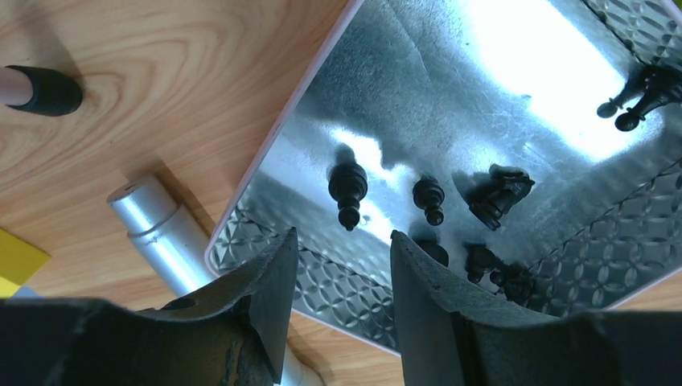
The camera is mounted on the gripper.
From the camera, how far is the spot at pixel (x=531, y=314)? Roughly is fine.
About 7 cm

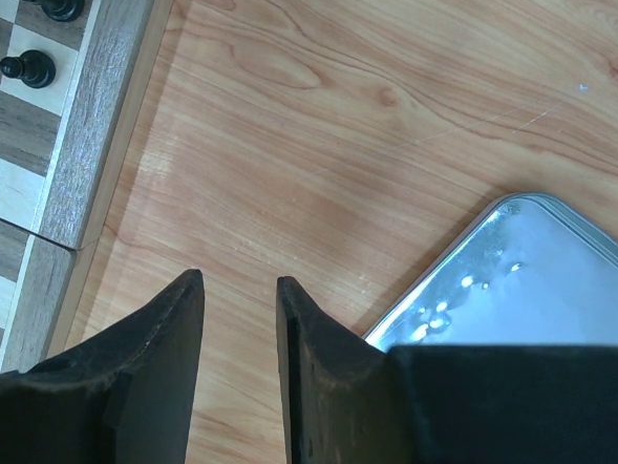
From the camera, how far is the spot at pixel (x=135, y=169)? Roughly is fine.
About 22 cm

